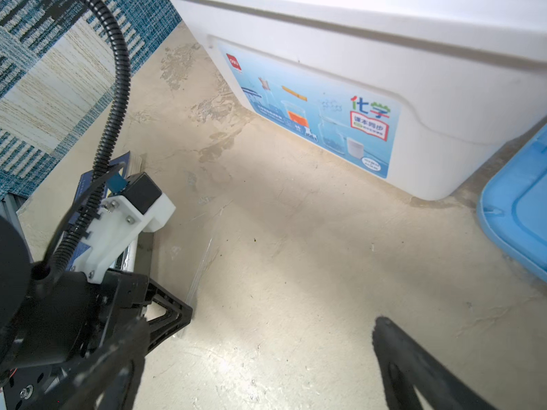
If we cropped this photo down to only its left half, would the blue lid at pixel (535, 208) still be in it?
No

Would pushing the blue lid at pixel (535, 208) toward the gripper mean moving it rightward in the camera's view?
No

